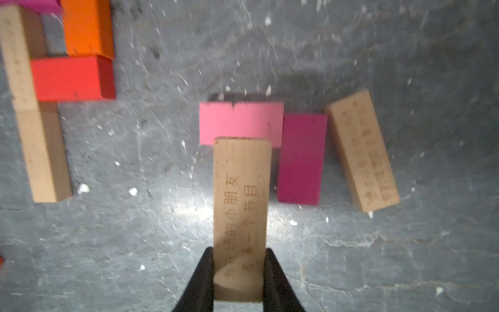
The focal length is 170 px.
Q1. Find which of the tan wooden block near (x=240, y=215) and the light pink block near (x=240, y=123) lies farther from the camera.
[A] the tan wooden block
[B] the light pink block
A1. B

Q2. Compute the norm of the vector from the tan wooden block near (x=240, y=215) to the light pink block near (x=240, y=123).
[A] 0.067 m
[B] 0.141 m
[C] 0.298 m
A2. A

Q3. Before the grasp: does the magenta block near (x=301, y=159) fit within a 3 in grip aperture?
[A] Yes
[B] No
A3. A

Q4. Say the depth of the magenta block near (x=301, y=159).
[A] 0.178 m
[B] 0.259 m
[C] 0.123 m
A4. C

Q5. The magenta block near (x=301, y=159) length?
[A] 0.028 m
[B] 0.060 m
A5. B

